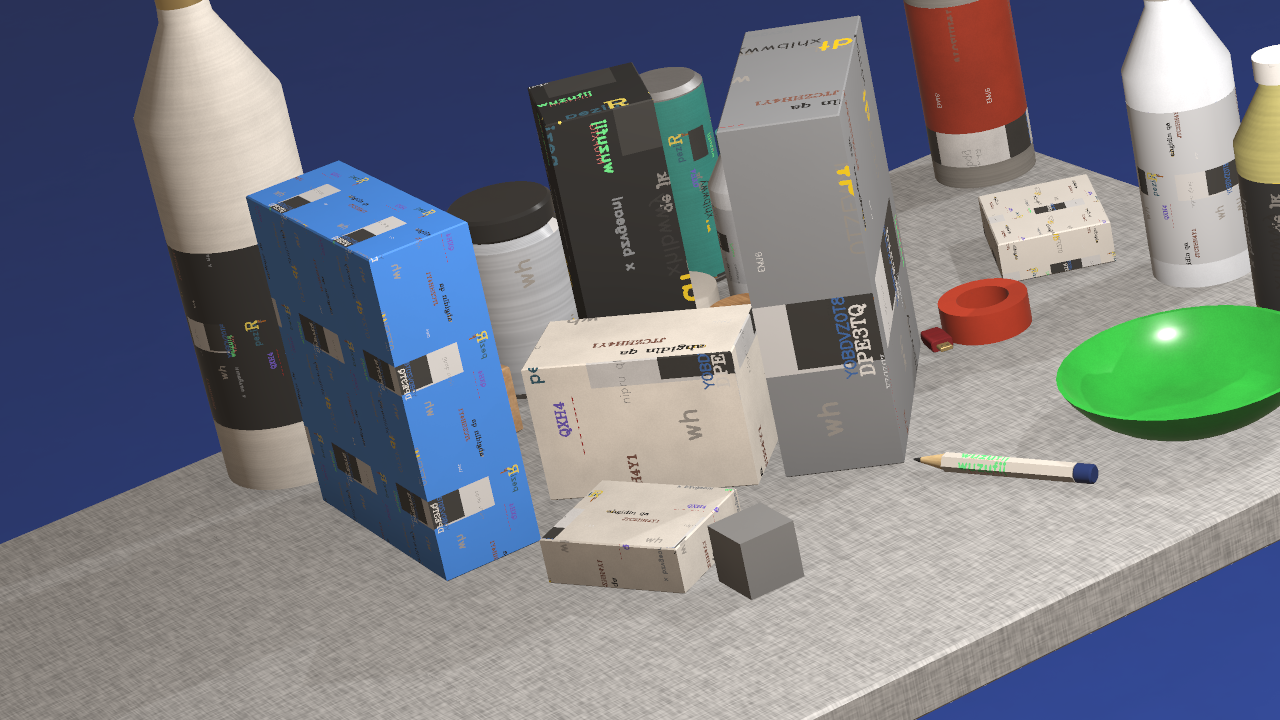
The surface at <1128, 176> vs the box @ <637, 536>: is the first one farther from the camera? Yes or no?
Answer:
Yes.
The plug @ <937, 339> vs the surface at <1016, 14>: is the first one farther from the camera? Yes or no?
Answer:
No.
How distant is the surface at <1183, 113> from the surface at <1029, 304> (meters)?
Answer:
About 0.15 metres.
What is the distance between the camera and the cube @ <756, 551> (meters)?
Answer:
About 2.05 metres.
